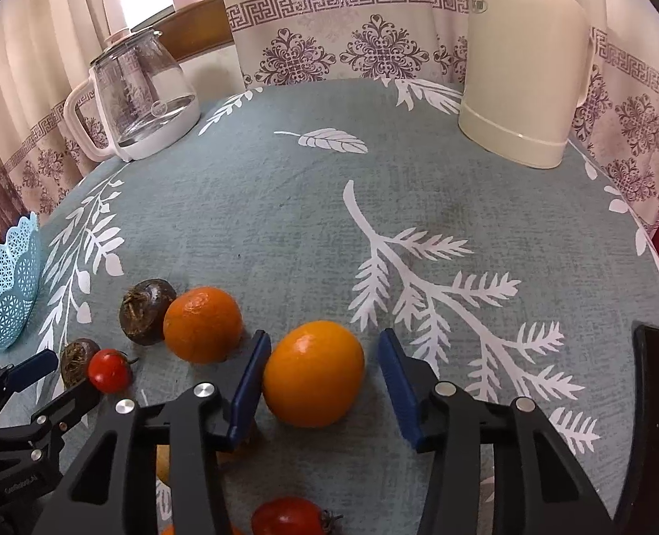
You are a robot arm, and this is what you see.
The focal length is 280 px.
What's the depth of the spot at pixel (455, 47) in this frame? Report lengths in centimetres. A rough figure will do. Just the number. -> 32
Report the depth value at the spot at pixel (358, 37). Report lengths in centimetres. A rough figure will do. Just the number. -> 34
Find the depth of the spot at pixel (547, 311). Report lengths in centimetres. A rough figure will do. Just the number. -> 12
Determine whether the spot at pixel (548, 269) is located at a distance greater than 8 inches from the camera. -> No.
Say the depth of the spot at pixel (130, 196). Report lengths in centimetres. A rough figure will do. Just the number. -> 25
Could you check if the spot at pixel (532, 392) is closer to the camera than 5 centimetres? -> No.
